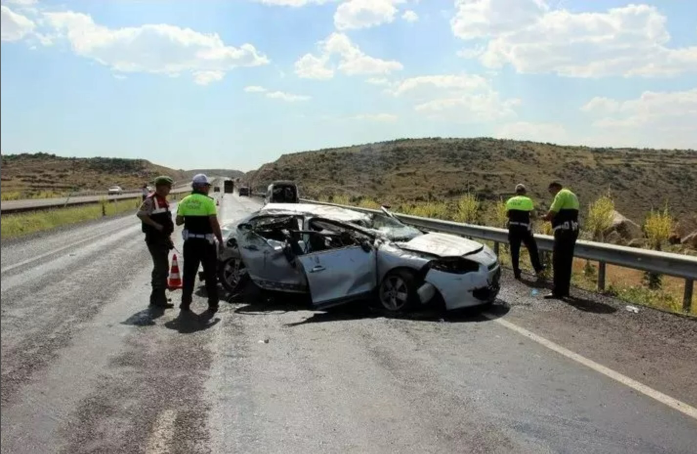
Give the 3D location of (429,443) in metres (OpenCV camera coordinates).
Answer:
(0.53, 1.41, 4.06)

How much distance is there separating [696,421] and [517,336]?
259 cm

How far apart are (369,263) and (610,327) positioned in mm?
3107

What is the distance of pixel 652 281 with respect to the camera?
11.9m

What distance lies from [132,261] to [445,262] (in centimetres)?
831

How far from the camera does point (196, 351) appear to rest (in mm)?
6320

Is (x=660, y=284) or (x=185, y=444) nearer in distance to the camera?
(x=185, y=444)

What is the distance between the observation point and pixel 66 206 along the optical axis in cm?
3634

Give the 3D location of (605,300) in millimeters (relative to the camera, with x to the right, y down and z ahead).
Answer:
(3857, 1105, 9281)

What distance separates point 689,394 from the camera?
5168 millimetres

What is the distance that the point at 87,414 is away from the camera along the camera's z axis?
173 inches

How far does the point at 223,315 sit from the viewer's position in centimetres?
821

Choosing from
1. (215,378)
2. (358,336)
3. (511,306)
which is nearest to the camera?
(215,378)

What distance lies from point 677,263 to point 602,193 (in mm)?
53425

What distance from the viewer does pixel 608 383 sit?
5.37 m

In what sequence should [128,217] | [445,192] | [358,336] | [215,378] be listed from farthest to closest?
[445,192] → [128,217] → [358,336] → [215,378]

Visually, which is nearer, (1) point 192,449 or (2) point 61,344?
(1) point 192,449

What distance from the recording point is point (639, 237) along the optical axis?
1927 centimetres

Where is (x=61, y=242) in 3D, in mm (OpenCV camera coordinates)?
(-8455, 447, 18266)

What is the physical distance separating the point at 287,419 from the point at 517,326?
13.0 feet

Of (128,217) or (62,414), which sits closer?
(62,414)

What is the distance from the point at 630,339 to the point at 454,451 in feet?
13.0

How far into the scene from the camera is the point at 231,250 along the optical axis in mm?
9828
